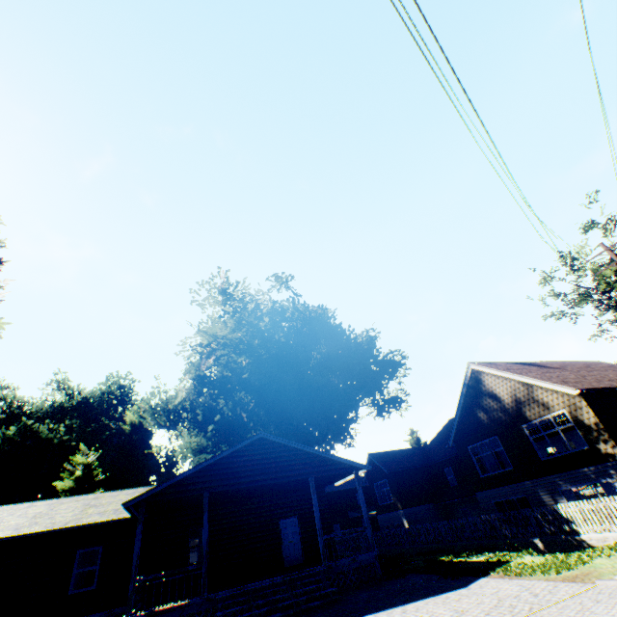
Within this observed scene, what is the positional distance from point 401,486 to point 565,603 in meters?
26.6

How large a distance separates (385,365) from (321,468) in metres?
25.1

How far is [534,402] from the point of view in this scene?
18875 mm

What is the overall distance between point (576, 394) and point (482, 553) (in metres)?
9.70

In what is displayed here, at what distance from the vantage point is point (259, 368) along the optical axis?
3281 cm

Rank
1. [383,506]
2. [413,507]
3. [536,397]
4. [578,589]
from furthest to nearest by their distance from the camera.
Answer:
[383,506], [413,507], [536,397], [578,589]

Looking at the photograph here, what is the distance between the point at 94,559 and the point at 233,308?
22.1 metres

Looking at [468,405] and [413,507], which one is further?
[413,507]

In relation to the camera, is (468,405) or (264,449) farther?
(468,405)

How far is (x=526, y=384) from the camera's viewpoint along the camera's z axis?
1936cm

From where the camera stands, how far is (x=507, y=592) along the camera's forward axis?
8.66 metres

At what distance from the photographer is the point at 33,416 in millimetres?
52281

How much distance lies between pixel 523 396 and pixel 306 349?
1921cm

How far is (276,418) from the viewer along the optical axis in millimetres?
30141

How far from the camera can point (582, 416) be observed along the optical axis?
16.5m

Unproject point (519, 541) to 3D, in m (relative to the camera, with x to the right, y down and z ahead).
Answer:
(11.47, 12.68, 16.80)

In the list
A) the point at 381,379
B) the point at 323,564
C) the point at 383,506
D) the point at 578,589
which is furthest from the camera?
the point at 381,379

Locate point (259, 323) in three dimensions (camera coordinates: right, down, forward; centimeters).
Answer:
(-564, 173, 3575)

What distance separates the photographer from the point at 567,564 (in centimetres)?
983

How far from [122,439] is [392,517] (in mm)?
42425

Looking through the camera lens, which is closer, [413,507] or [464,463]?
[464,463]

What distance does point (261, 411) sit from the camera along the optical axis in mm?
31734

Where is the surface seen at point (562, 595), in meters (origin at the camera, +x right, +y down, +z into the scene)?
(6.23, 7.04, 7.57)
